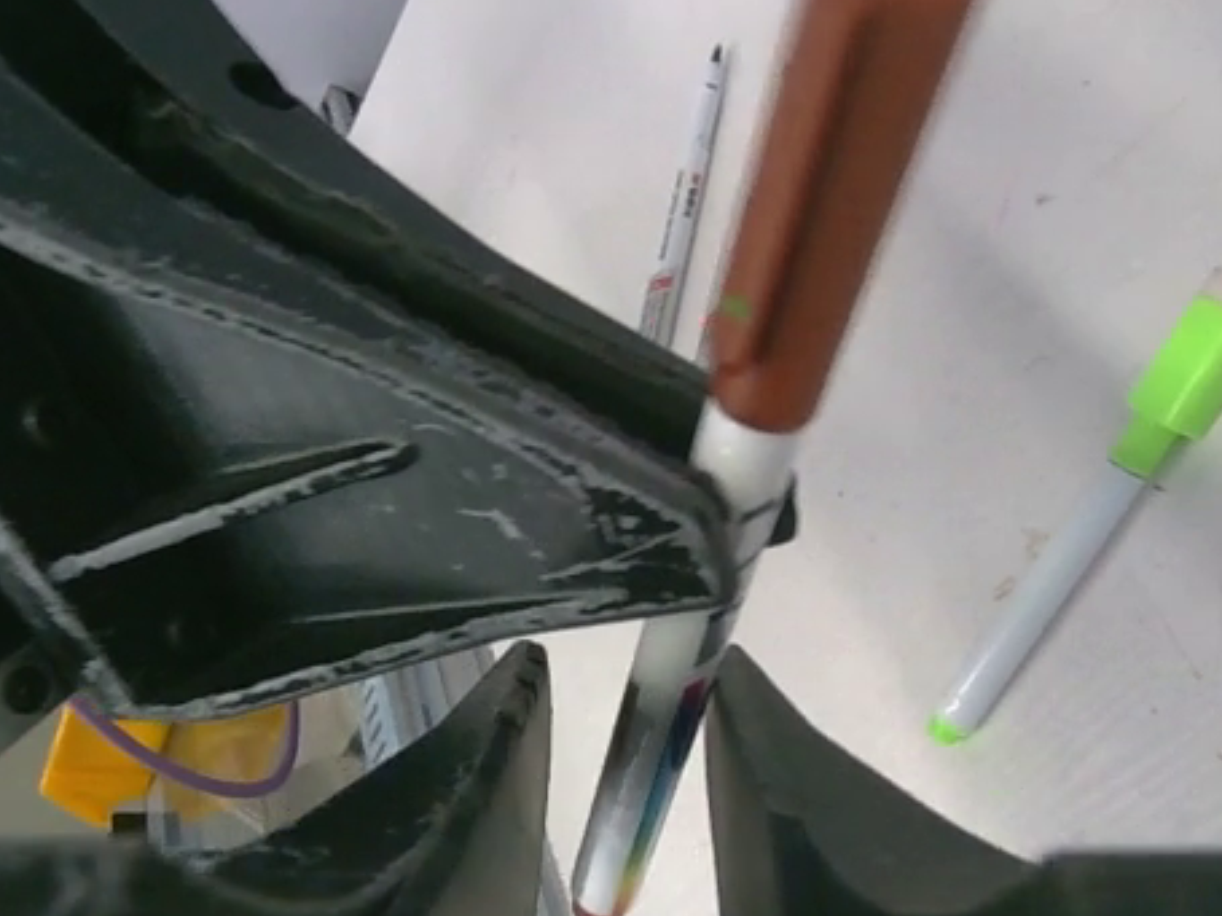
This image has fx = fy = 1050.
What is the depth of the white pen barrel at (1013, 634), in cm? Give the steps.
Physical size: about 6.7 cm
Opposite edges: (949, 727), (1127, 471)
Apparent size = sqrt((1127 - 949)^2 + (727 - 471)^2) = 312 px
Depth = focal length * physical size / apparent size = 1050 * 6.7 / 312 = 22.5 cm
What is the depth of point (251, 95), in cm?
12.4
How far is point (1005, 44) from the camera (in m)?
0.257
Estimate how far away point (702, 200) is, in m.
0.349
